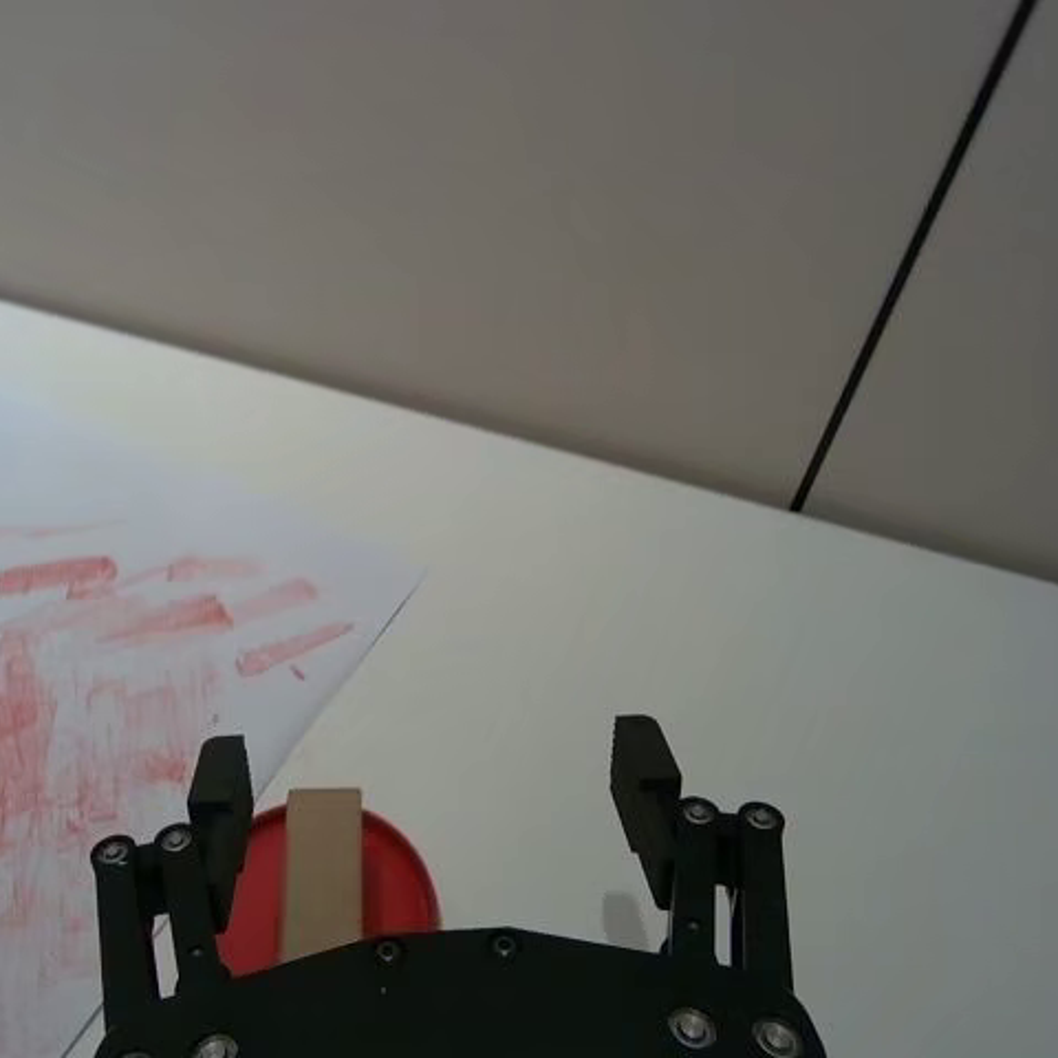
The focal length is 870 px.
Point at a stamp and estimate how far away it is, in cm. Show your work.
Position in the image: (325, 867)
Edge pixels: (285, 875), (360, 875)
Apparent span = 360 - 285 = 75 px
Physical span ~ 1.9 cm
Distance = focal length * physical span / apparent span = 870 * 1.9 / 75 = 22.0 cm
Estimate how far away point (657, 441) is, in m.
0.36
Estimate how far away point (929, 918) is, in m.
0.24
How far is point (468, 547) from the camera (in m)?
0.34
